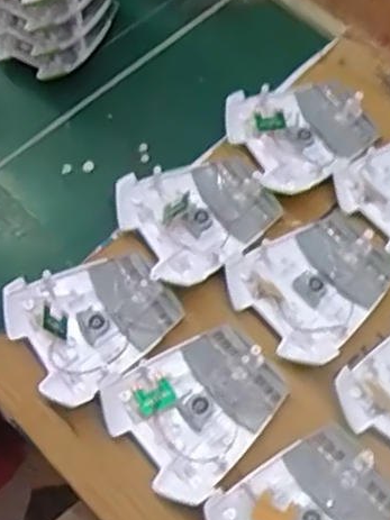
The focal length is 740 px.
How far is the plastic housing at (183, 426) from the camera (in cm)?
49.7
